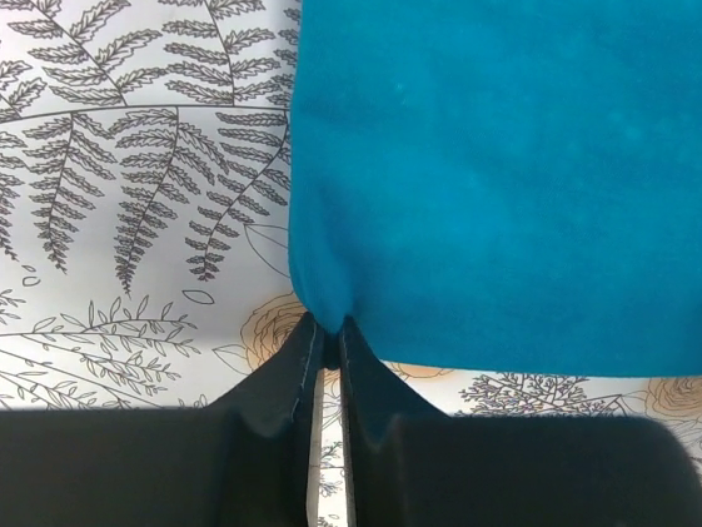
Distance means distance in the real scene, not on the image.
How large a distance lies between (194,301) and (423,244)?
6.8cm

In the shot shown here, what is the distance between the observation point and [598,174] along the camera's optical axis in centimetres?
12.4

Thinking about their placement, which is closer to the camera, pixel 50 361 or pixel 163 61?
pixel 163 61

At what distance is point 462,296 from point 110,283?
0.101 meters

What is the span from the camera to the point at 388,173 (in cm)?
12.1

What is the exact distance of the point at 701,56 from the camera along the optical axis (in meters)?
0.110

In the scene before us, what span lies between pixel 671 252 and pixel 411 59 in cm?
9.2

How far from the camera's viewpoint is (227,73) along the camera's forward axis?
110 millimetres

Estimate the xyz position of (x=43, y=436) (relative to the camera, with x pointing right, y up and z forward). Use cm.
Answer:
(-2.1, -1.2, 3.2)

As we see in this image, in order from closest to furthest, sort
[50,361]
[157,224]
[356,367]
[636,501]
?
[636,501], [356,367], [157,224], [50,361]

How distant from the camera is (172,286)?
0.139 meters

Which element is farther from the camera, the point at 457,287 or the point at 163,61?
the point at 457,287

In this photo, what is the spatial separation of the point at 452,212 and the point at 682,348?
0.097m

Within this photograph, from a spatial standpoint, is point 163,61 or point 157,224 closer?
point 163,61

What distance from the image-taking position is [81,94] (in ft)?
0.356

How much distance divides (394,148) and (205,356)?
8.8cm

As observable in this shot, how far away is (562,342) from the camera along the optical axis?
0.156 m

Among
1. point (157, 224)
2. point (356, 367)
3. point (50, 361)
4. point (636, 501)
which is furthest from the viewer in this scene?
point (50, 361)

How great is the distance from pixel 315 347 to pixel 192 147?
2.30 inches

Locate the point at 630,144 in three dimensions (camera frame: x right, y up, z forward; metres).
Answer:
(0.067, 0.029, 0.120)

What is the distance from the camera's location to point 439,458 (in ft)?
0.114

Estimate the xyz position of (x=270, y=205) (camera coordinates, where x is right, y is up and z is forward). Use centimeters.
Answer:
(-2.1, 1.5, 12.8)

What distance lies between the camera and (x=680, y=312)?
0.151m
